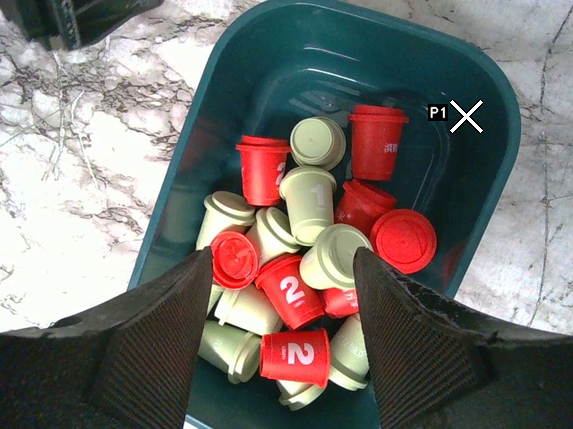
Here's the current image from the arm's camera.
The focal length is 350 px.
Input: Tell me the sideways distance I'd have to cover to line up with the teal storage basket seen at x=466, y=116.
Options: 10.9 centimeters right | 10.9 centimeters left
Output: 10.9 centimeters right
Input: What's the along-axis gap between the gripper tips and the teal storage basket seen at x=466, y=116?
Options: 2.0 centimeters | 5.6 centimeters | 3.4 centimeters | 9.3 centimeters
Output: 9.3 centimeters
